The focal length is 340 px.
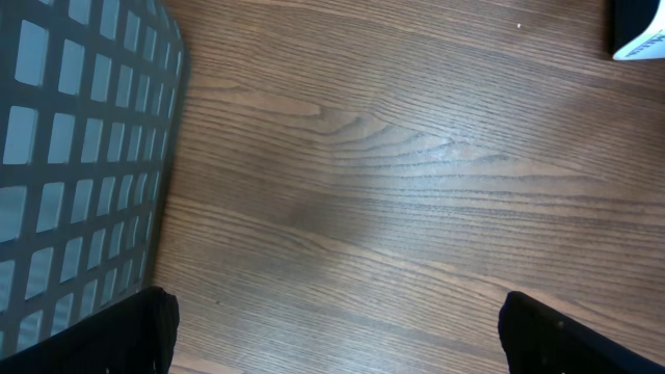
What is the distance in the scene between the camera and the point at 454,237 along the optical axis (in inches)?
13.06

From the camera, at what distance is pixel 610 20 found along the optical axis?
31.0cm

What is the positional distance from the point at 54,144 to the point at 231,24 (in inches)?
8.35

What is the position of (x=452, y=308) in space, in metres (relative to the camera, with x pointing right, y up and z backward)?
(0.119, -0.120, -0.337)

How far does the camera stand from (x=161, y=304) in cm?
9.1

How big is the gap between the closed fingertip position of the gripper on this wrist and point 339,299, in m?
0.259

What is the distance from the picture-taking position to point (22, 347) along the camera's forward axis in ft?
0.576

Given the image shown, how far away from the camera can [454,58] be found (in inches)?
12.58

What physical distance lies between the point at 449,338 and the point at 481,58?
0.907ft

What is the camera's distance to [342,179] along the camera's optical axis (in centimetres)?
33.3

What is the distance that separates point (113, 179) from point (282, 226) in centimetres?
15.4

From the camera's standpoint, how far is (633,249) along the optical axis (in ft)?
1.064

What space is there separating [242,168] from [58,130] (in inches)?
6.78

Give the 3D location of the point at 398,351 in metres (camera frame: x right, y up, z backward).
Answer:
(0.066, -0.167, -0.343)

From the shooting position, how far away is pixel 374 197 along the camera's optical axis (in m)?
0.333

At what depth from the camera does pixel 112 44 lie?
0.203 m

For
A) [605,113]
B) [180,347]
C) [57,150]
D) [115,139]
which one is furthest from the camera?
[180,347]

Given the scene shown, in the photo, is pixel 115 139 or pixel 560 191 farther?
pixel 560 191

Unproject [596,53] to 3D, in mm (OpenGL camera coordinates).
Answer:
(247, 126, -313)

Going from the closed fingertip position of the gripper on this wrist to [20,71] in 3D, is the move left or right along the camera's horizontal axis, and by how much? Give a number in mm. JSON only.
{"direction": "left", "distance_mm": 135}

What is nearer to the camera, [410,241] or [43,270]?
[43,270]

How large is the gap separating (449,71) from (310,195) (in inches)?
7.07

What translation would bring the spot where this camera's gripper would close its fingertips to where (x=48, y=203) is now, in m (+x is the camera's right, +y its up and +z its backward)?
(-0.149, 0.026, -0.080)

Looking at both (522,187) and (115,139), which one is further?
(522,187)

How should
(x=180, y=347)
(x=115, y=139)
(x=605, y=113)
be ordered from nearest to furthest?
(x=115, y=139) → (x=605, y=113) → (x=180, y=347)

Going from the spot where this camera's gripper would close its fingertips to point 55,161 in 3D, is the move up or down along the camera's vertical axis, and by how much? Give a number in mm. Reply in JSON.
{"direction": "up", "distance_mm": 48}

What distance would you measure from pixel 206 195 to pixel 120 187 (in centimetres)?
10.4
